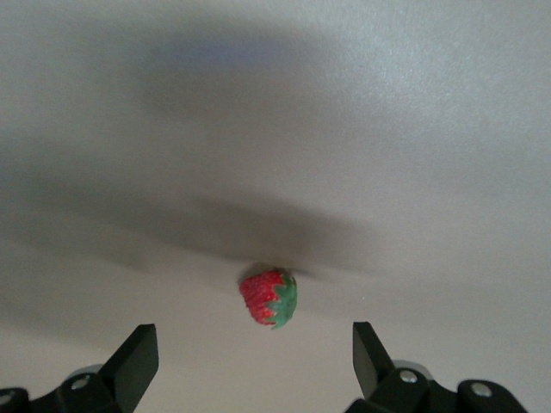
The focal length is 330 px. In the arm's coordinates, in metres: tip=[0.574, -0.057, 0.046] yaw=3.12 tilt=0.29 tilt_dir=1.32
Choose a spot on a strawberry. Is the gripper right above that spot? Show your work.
Strawberry: pixel (269, 292)
Going straight down, the gripper lands at: (260, 297)
Gap right in the image ≈ 0.004 m
Gap up in the image ≈ 0.002 m
Image right, in the arm's axes = (cos(yaw), sin(yaw)) = (cos(3.12), sin(3.12)) = (-1.000, 0.022)
Image up, in the arm's axes = (-sin(yaw), cos(yaw)) = (-0.022, -1.000)
Move = gap right × image right + gap up × image up = 0.004 × (-1.000, 0.022) + 0.002 × (-0.022, -1.000) = (-0.004, -0.002) m
New position = tip + move = (0.574, -0.057) + (-0.004, -0.002) = (0.570, -0.059) m
Distance to move = √((-0.004)² + (-0.002)²) = 0.004 m
Lined up (within 0.02 m)? 0.004 < 0.02, so yes
